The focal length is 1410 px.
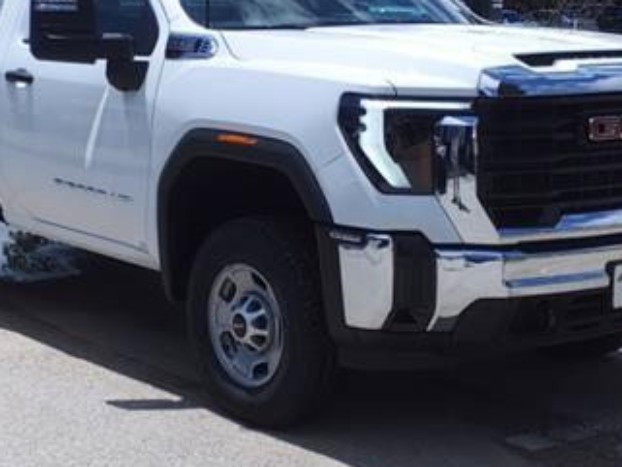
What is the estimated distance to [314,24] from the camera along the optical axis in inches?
252

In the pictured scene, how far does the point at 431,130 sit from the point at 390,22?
5.74 feet

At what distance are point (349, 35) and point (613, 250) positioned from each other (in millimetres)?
1447

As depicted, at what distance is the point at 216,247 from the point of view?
19.1ft

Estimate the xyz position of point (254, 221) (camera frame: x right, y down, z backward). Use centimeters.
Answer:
(-23, -5, -566)

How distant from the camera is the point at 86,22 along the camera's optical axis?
616 cm

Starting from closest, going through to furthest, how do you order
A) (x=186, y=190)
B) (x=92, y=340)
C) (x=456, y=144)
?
(x=456, y=144) < (x=186, y=190) < (x=92, y=340)

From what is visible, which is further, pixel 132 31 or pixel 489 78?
pixel 132 31

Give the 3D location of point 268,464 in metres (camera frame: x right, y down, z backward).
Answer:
(-0.16, 0.87, -5.39)

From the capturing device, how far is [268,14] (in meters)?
6.38

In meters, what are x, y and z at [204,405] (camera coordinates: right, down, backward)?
(-0.46, 0.75, -6.14)

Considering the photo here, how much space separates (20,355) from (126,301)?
139 cm

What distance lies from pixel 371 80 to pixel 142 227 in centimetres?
157

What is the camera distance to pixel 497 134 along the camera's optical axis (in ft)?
16.6

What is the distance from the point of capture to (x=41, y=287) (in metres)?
8.65

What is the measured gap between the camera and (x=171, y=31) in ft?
20.1

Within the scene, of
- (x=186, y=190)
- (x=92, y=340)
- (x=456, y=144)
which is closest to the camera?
(x=456, y=144)

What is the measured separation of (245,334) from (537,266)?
129 cm

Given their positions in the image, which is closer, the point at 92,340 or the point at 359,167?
the point at 359,167

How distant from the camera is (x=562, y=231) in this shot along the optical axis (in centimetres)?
522

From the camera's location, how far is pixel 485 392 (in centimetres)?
644

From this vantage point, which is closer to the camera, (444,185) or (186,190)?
(444,185)

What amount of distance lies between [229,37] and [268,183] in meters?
0.67
